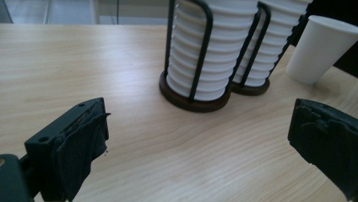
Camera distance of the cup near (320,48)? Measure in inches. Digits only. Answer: 12.4
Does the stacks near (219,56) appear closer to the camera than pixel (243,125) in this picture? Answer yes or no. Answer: Yes
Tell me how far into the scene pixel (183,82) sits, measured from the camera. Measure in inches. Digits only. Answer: 9.1
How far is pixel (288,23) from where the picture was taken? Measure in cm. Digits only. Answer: 23.2
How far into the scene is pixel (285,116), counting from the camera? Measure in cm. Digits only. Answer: 26.9
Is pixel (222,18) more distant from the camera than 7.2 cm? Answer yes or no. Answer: Yes
